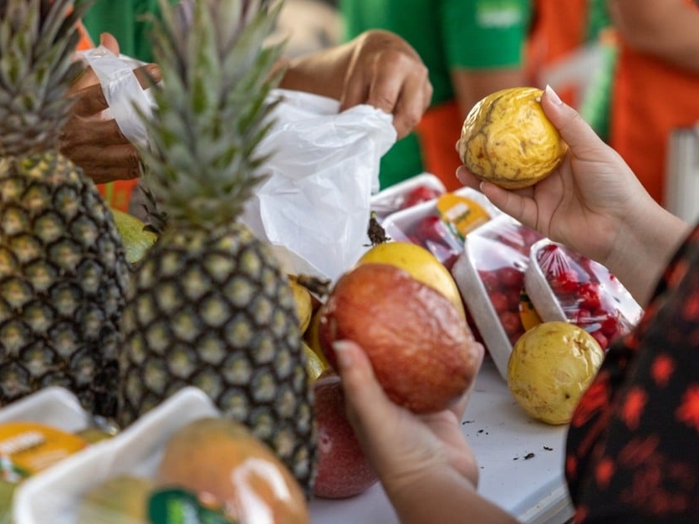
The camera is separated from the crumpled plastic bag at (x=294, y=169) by 1274 mm.
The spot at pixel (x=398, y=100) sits 1456 mm from the camera.
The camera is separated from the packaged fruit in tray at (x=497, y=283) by 1300 mm.
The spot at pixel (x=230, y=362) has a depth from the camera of 933 mm.
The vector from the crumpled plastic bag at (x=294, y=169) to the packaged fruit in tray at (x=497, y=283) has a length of 217 mm.
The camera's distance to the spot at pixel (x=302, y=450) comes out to 970 mm.
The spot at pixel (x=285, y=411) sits 953 mm from the camera.
